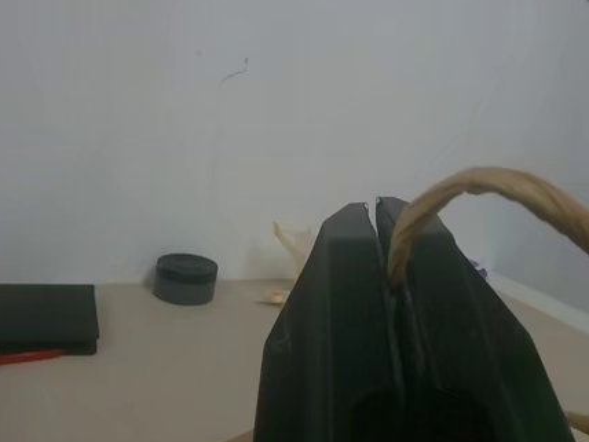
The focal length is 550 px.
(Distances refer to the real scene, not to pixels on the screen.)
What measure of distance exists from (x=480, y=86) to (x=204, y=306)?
53.7cm

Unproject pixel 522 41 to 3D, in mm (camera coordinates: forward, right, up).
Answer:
(833, 364, 286)

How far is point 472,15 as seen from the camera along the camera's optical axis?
0.777 meters

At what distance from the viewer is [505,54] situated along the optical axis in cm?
82.4

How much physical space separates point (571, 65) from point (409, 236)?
3.254 feet

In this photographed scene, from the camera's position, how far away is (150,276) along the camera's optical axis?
641mm

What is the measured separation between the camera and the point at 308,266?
7.3cm

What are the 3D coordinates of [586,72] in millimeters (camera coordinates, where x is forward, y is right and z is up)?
(927, 523, 266)

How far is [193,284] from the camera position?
59.5 centimetres

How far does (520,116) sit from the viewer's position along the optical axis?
0.880 meters

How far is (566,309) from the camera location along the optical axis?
2.699ft

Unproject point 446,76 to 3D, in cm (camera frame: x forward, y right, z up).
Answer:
(78.6, 22.5, 21.5)

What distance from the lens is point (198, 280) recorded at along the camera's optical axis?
0.600 meters

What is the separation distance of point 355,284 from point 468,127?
0.830 m

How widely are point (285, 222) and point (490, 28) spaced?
0.435m

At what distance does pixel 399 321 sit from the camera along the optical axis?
64mm
